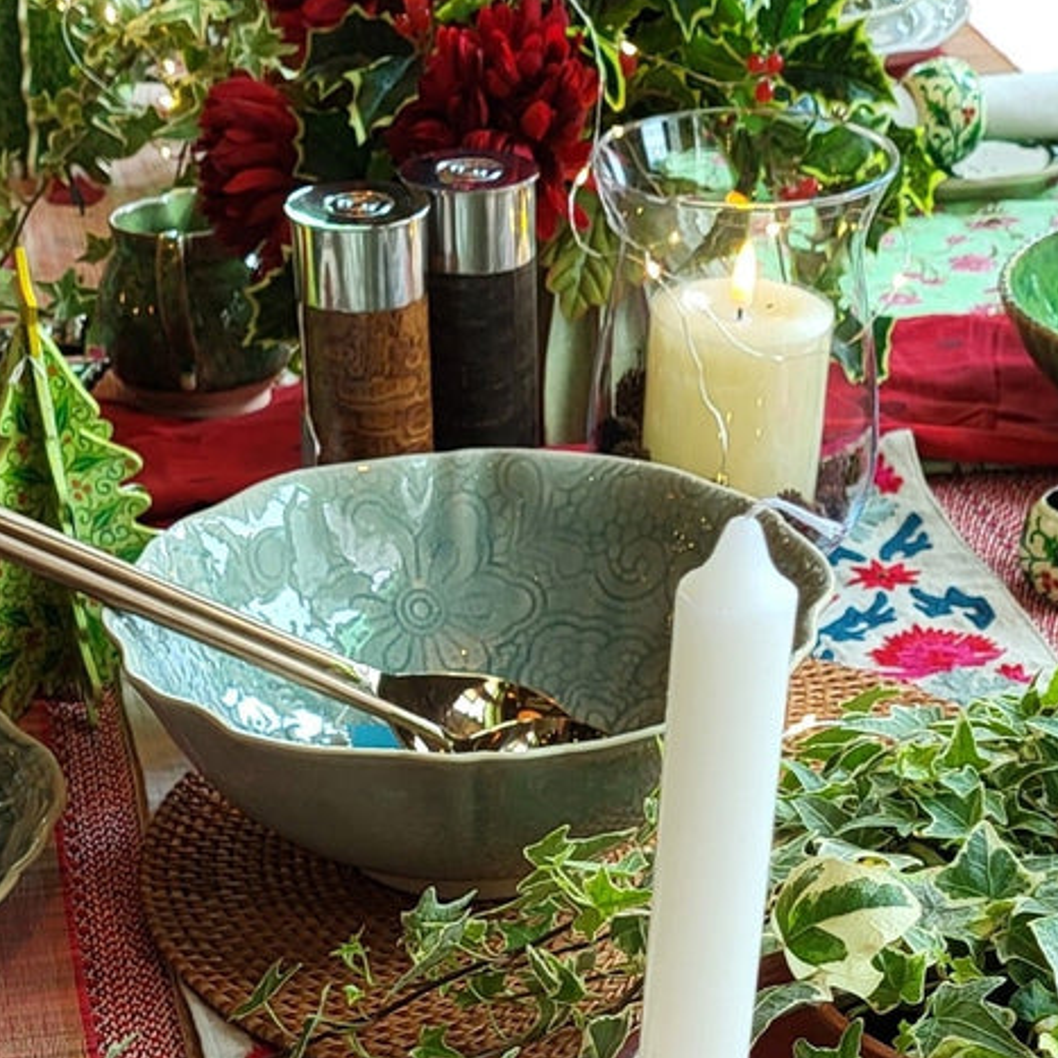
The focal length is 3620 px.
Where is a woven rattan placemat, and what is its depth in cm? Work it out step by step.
Location: (309, 925)
Edges: (168, 959), (877, 687)
Size in pixels = sqrt((877 - 168)^2 + (959 - 687)^2) = 759 px
True size: about 28.3 cm
Distance from the camera = focal length * true size / size in pixels = 3620 * 28.3 / 759 = 135.0 cm
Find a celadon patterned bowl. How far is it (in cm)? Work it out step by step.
Location: (442, 608)
Edges: (157, 712), (818, 560)
Size in pixels = sqrt((818 - 157)^2 + (712 - 560)^2) = 678 px
True size: about 27.3 cm
Distance from the camera = focal length * true size / size in pixels = 3620 * 27.3 / 678 = 145.8 cm
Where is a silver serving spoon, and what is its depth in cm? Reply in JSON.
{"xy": [272, 649], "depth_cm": 132.2}
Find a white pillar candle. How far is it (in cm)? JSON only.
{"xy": [703, 936], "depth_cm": 85.0}
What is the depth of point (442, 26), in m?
1.579
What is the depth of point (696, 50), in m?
1.644
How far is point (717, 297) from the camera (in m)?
1.572
